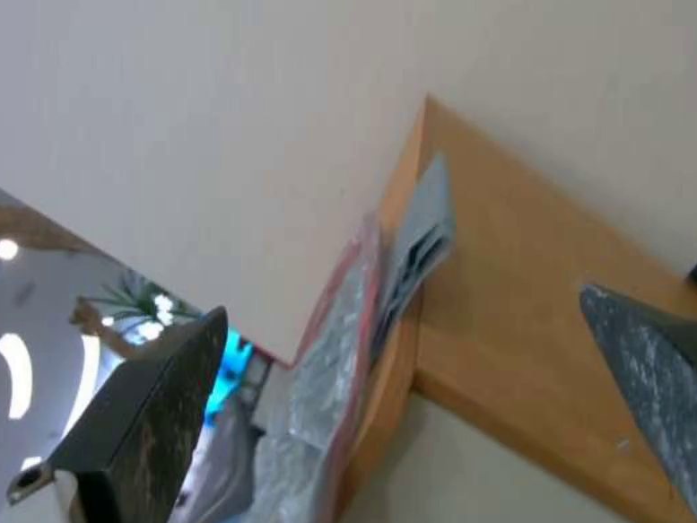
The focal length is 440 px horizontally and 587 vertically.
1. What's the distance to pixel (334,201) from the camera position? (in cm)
59.6 cm
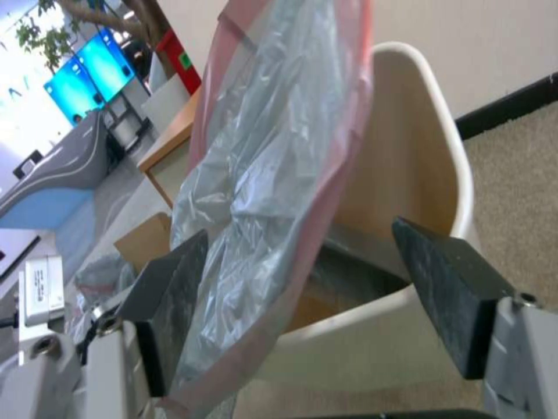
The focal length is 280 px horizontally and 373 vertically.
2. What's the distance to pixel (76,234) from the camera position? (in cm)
390.2 cm
